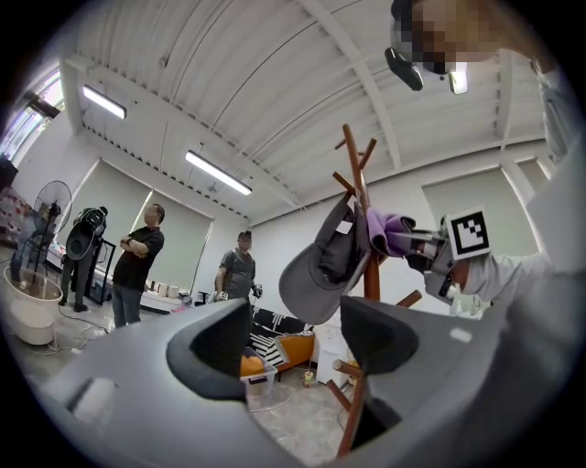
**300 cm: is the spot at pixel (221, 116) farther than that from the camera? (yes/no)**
No.

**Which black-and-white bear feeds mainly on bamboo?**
The giant panda

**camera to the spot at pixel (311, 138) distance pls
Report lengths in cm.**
Roughly 158 cm.

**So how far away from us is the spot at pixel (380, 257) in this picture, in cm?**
Roughly 27 cm.

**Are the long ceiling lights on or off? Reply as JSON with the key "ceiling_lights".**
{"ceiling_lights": "on"}

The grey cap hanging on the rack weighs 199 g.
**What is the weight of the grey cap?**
199 g

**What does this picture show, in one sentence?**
A wide-angle view from a gripper in a white-walled room, with a grey cap and a purple item on a wooden coat rack, a person with a pixelated face close by, and several people standing in the background.

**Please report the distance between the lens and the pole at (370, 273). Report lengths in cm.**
Roughly 24 cm.

